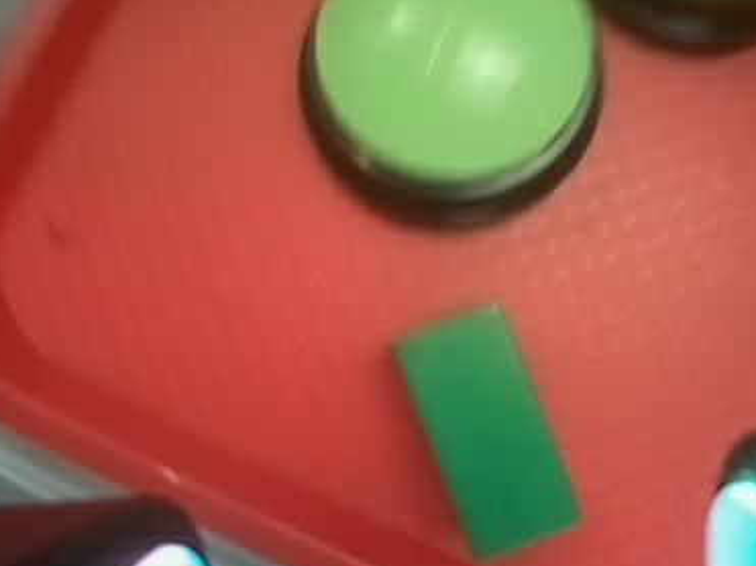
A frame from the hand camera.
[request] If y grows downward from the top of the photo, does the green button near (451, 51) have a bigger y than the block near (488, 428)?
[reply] no
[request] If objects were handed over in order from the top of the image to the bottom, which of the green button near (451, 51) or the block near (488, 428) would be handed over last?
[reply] the block
